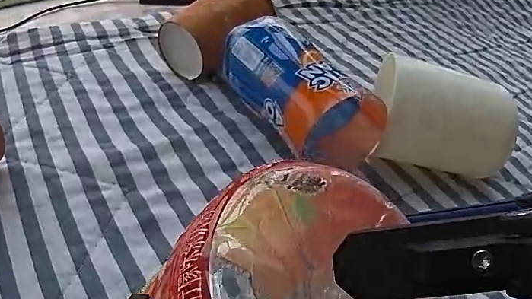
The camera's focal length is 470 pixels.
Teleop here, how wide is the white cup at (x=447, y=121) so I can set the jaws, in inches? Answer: 2.7 inches.
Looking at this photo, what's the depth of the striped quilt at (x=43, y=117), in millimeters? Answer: 309 millimeters.
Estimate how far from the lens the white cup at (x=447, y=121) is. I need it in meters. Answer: 0.288 meters.
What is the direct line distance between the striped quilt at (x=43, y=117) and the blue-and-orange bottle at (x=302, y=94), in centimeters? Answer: 18.7 centimeters.
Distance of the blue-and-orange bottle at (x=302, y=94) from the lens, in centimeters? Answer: 27.5 centimeters.
